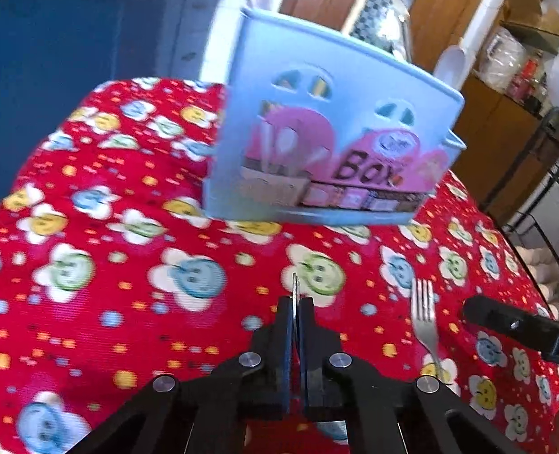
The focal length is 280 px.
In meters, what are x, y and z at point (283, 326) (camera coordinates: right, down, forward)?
(0.001, 0.036, 0.096)

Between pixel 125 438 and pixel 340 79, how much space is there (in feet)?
0.551

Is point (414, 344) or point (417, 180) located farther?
point (417, 180)

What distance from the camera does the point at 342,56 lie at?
0.118 m

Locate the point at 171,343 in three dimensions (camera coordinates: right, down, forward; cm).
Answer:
(-5.3, 5.6, 11.9)

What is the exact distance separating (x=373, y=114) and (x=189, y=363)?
0.164 m

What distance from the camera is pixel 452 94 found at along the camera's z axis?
0.139 meters

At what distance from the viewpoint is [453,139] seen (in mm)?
198

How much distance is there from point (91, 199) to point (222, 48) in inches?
51.47

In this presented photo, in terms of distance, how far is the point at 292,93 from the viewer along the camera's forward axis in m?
0.131

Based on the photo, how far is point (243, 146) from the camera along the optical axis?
153mm

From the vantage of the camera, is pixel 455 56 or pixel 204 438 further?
pixel 455 56

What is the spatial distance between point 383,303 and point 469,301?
0.196ft

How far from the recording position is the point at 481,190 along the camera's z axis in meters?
0.806

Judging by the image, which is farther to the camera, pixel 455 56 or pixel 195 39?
pixel 195 39

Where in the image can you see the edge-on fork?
(295, 286)

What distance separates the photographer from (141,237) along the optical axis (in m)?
0.154

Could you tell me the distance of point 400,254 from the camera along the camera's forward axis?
20.5cm
